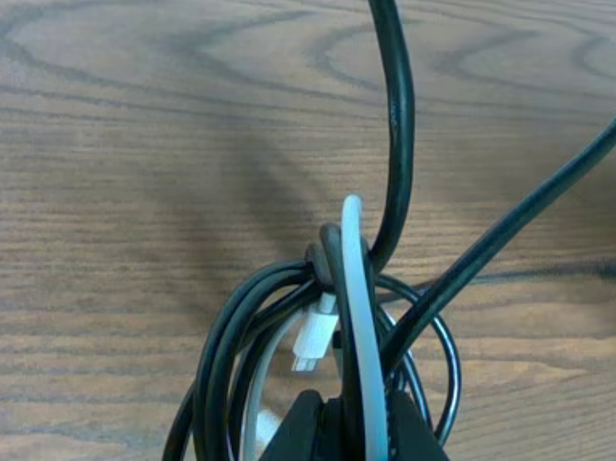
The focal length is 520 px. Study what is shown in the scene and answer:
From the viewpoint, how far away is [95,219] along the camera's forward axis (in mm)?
308

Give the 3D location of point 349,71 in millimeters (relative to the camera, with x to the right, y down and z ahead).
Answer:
(31, -117, 384)

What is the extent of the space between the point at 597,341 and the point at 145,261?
0.304 metres

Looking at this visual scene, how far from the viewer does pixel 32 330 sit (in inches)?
11.06

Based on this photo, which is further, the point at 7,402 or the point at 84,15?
the point at 84,15

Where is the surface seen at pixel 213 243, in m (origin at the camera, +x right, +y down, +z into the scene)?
(-0.055, 0.008, 0.317)

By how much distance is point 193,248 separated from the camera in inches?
12.33

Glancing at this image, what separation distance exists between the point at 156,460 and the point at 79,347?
0.071 m

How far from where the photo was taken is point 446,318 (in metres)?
0.331

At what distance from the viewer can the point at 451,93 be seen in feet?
1.305

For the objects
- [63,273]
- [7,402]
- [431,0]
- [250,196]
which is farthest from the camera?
[431,0]

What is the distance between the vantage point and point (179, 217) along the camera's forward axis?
318mm

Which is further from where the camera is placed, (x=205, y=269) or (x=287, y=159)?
(x=287, y=159)

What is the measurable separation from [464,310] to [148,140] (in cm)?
22.7

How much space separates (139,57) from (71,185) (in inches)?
3.90

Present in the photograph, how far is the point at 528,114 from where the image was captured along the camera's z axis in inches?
16.08

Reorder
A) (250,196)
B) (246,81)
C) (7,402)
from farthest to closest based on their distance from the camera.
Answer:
(246,81)
(250,196)
(7,402)

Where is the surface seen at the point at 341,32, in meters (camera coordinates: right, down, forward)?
(0.026, -0.149, 0.395)

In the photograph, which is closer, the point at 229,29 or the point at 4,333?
the point at 4,333

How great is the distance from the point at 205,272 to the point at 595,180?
311mm

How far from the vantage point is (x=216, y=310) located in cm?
30.3

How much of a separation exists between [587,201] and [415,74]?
167mm

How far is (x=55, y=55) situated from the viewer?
1.111 feet
